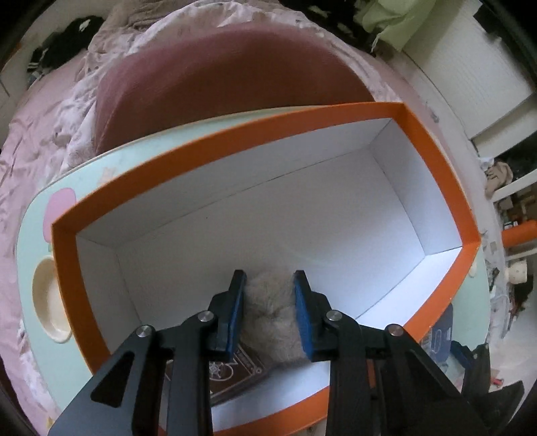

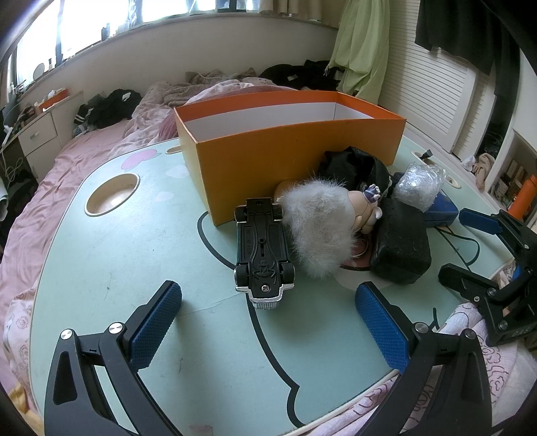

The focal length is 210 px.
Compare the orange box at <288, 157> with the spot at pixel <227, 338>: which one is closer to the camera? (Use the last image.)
spot at pixel <227, 338>
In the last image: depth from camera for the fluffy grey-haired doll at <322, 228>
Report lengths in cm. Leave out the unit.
11.3
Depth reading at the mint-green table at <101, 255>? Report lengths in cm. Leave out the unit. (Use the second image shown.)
13.0
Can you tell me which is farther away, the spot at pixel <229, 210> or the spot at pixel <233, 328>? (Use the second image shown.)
spot at pixel <229, 210>
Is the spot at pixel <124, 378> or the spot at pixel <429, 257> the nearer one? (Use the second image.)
spot at pixel <124, 378>
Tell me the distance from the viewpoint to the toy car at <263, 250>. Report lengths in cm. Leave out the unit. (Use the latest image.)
10.8
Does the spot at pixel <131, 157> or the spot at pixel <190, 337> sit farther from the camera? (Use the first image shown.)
spot at pixel <131, 157>
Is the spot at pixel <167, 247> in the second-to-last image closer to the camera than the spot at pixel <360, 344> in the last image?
no
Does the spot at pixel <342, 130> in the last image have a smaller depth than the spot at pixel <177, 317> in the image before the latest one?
no
